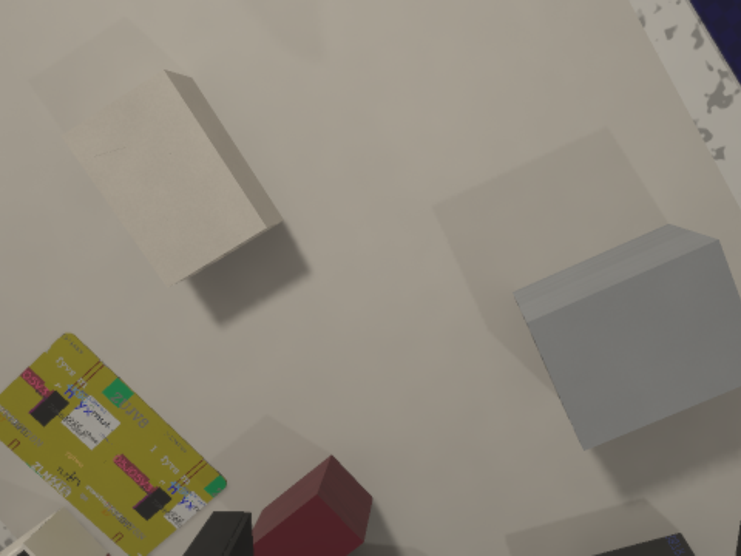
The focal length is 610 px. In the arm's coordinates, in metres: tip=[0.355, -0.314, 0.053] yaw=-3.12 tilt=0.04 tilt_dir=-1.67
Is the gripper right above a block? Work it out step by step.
Block: at (641, 332)
Spot straight below the gripper: (468, 341)
Error right in the picture ≈ 0.051 m
Error up in the picture ≈ 0.017 m
Picture right, in the arm's axes = (cos(yaw), sin(yaw)) = (cos(-3.12), sin(-3.12)) = (-1.000, -0.022)
Picture up, in the arm's axes = (-sin(yaw), cos(yaw)) = (0.022, -1.000)
Move = error right × picture right + error up × picture up = 0.051 × (-1.000, -0.022) + 0.017 × (0.022, -1.000) = (-0.051, -0.018) m
Target = tip + move = (0.355, -0.314) + (-0.051, -0.018) = (0.304, -0.332) m
Distance to move = √((-0.051)² + (-0.018)²) = 0.054 m
Lined up (within 0.02 m)? 0.054 ≥ 0.02, so no
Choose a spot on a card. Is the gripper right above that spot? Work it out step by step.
Card: at (102, 447)
Spot straight below the gripper: (468, 341)
Error right in the picture ≈ -0.144 m
Error up in the picture ≈ -0.046 m
Picture right, in the arm's axes = (cos(yaw), sin(yaw)) = (cos(-3.12), sin(-3.12)) = (-1.000, -0.022)
Picture up, in the arm's axes = (-sin(yaw), cos(yaw)) = (0.022, -1.000)
Move = error right × picture right + error up × picture up = -0.144 × (-1.000, -0.022) + (-0.046) × (0.022, -1.000) = (0.143, 0.049) m
Target = tip + move = (0.355, -0.314) + (0.143, 0.049) = (0.498, -0.265) m
Distance to move = √(0.143² + 0.049²) = 0.151 m
Lined up (within 0.02 m)? 0.151 ≥ 0.02, so no
